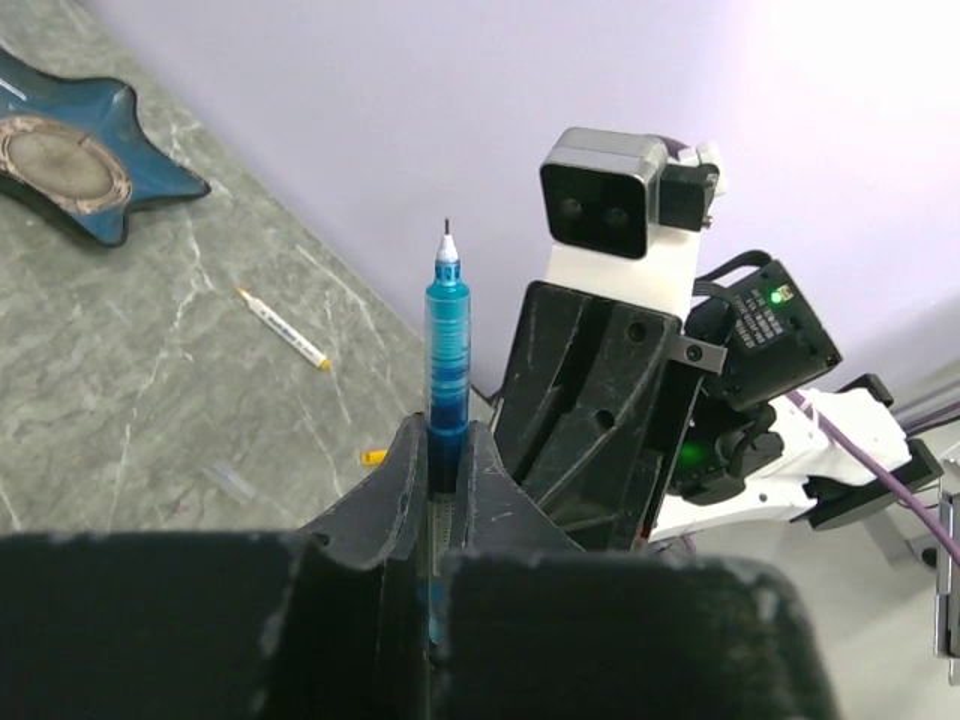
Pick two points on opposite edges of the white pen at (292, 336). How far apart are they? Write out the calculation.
Real span ≈ 11.2 cm
Opposite edges: (238, 290), (328, 367)
Apparent span = √((328 - 238)² + (367 - 290)²) = 118 px
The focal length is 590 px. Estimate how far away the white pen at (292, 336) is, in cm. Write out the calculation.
Distance = focal length × real span / apparent span = 590 × 11.2 / 118 = 56.0 cm
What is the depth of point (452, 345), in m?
0.120
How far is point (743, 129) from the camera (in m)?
0.581
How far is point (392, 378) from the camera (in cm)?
65.0
